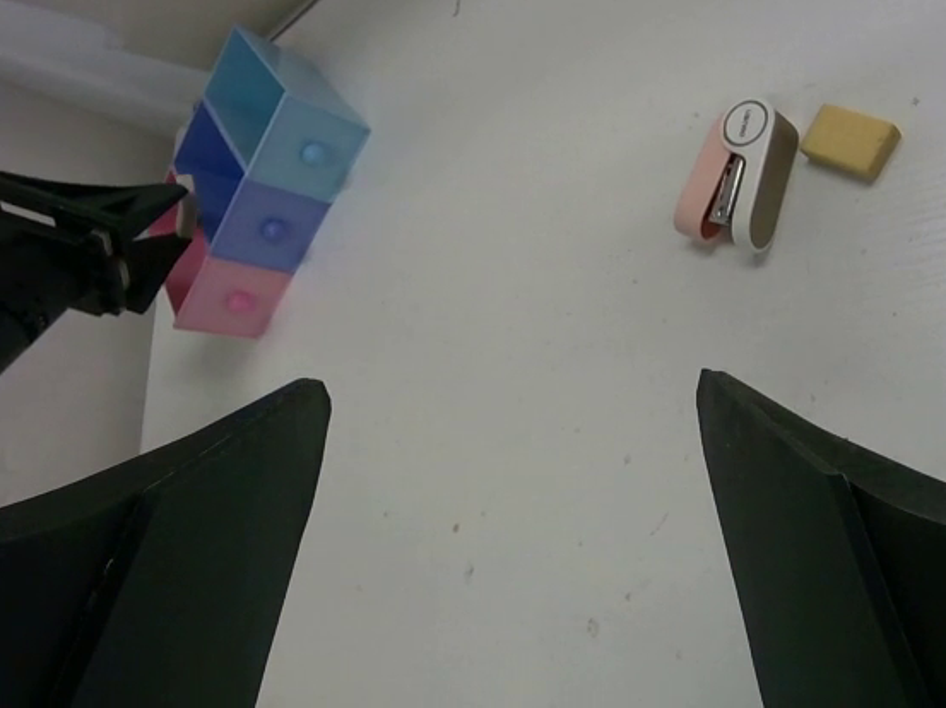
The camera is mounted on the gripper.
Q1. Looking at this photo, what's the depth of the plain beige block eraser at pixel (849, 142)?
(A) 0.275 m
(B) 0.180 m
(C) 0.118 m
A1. (A) 0.275 m

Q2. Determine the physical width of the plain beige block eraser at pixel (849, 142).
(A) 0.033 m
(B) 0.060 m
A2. (A) 0.033 m

